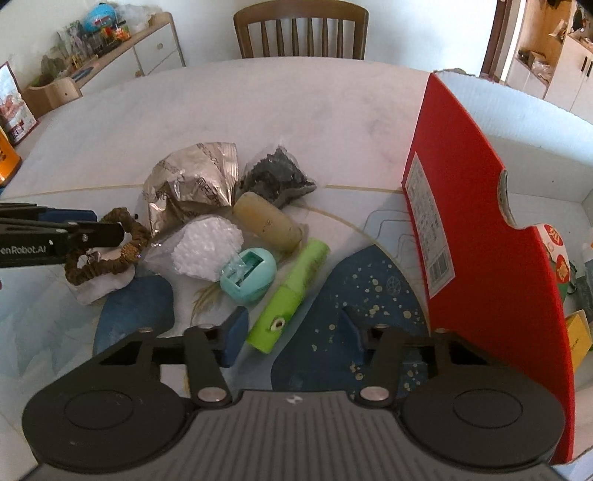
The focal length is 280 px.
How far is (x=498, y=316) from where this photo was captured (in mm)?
91

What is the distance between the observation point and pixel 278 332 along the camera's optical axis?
0.160 metres

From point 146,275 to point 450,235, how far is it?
0.697 ft

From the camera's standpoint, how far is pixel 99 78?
0.507 metres

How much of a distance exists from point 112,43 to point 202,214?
94.5 cm

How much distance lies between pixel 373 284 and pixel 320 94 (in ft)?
0.825

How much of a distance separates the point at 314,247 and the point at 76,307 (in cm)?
20.9

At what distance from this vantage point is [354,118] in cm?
27.9

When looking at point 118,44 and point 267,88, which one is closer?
point 267,88

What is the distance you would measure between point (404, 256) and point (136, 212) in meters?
0.234

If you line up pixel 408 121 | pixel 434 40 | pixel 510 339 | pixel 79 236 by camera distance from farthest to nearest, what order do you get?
pixel 434 40, pixel 408 121, pixel 79 236, pixel 510 339

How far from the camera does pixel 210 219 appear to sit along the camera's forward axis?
0.182m

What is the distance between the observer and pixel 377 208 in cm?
21.5

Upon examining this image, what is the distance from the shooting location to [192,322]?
17.5 cm

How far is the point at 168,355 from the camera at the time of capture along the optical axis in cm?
7.8

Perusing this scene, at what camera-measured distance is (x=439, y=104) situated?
133 millimetres

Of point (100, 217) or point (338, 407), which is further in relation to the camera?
point (100, 217)

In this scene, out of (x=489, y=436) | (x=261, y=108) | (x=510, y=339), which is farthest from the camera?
(x=261, y=108)

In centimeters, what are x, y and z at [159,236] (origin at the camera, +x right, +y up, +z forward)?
(-10.0, 0.8, 18.9)

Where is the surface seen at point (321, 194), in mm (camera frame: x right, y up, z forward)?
(22, 43, 225)

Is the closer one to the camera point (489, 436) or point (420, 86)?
point (489, 436)

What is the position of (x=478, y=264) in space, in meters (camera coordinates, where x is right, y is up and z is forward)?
(0.088, -0.009, 0.111)

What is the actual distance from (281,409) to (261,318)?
0.368 ft
